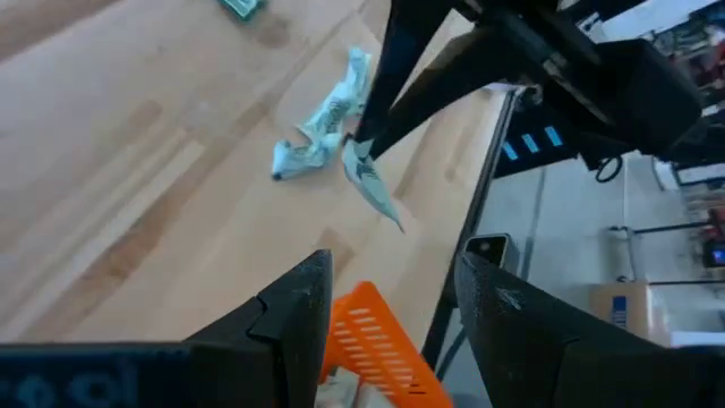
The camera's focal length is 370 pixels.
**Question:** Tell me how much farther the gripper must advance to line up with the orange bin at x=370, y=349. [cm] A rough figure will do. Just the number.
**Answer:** 9

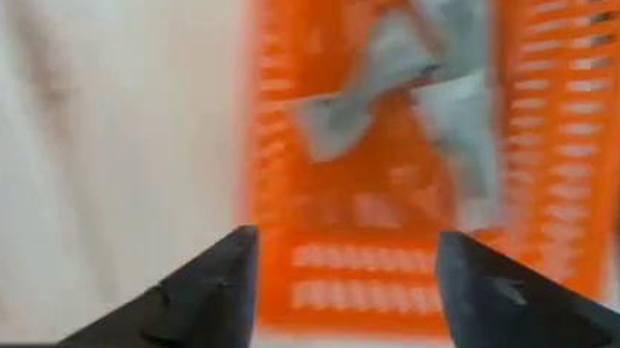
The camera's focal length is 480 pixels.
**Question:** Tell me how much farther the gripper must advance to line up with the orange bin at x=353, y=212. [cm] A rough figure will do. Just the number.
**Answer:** 8

